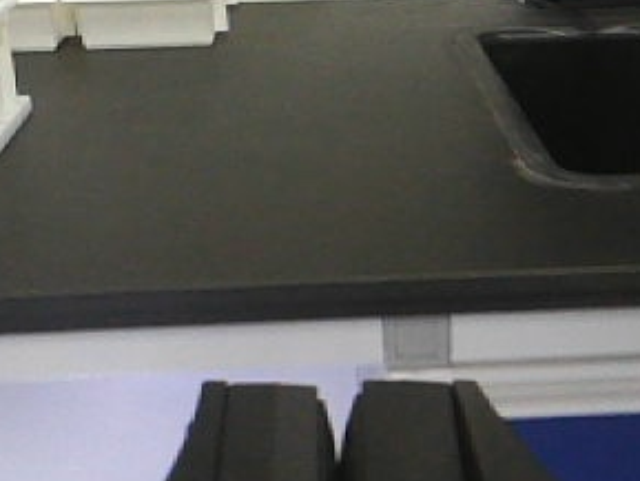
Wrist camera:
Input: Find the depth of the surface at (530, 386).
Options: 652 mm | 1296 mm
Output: 652 mm
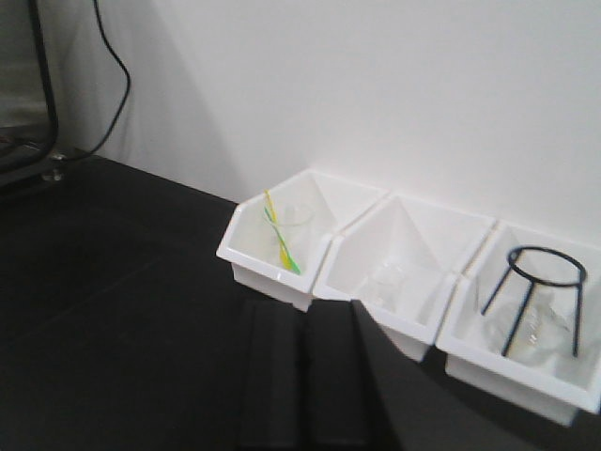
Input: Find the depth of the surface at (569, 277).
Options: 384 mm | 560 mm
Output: 560 mm
